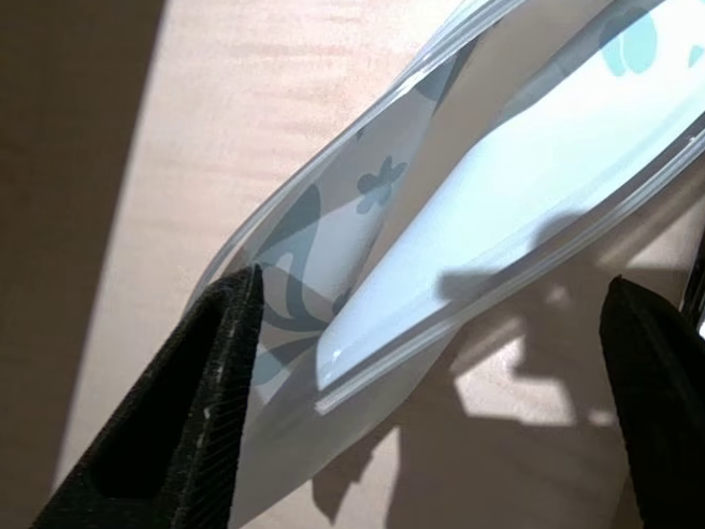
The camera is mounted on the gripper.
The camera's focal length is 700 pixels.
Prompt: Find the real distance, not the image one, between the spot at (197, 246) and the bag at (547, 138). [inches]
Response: approximately 7 inches

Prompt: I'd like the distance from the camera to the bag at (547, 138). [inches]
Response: approximately 5 inches

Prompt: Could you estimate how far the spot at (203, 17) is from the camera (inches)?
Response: approximately 11 inches

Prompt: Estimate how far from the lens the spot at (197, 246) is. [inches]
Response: approximately 11 inches

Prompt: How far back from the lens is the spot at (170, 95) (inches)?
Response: approximately 11 inches

